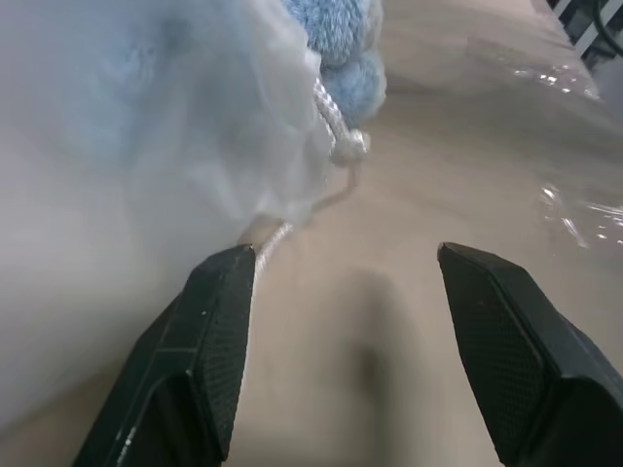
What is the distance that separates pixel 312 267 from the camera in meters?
0.115

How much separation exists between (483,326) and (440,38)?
8.80 inches

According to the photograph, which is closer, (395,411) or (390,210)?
(395,411)

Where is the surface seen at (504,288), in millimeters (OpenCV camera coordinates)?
(36, 10, 71)

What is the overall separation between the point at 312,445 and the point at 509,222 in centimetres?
10.9

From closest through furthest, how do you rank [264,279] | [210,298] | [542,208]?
[210,298], [264,279], [542,208]

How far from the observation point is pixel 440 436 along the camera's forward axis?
0.088m

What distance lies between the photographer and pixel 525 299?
6.8cm

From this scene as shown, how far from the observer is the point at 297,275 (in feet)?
0.367

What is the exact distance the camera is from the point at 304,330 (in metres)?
0.101

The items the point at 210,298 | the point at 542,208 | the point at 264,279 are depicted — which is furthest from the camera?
the point at 542,208

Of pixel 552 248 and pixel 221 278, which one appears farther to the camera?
pixel 552 248

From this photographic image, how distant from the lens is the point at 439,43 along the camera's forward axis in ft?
0.784

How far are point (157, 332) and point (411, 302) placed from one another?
0.073 m

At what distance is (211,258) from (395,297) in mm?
54

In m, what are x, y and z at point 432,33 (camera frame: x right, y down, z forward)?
(0.078, -0.130, 0.246)

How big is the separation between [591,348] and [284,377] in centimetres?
6.2

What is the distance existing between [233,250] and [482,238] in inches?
3.48

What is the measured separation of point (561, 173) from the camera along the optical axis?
17.2 cm

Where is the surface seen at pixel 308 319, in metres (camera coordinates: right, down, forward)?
(-0.001, 0.023, 0.104)

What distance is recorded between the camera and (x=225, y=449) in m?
0.068

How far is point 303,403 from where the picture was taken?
8.9cm
